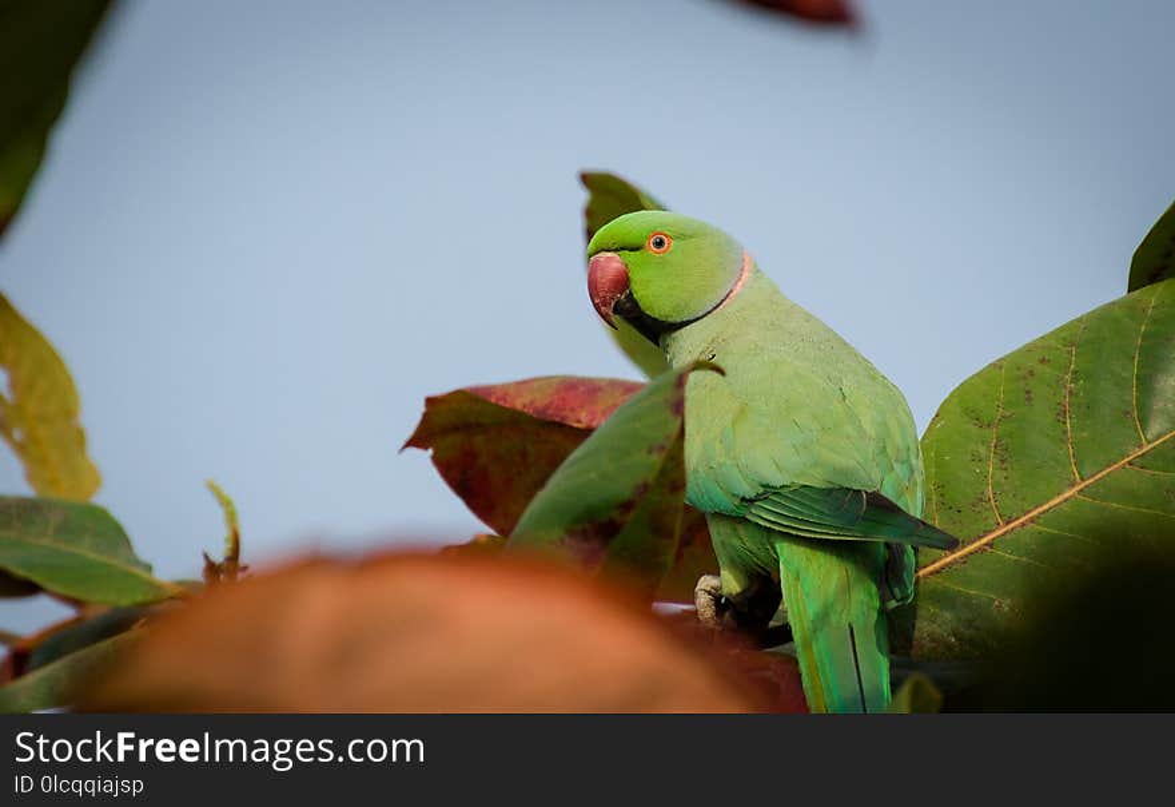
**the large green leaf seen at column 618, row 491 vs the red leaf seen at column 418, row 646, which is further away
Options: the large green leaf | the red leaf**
the large green leaf

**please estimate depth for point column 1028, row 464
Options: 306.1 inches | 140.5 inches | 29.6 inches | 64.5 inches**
29.6 inches

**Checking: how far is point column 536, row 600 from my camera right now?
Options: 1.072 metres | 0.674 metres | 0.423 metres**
0.423 metres

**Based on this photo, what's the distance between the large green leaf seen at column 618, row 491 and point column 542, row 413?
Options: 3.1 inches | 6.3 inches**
6.3 inches

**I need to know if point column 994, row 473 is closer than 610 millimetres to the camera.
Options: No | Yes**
No

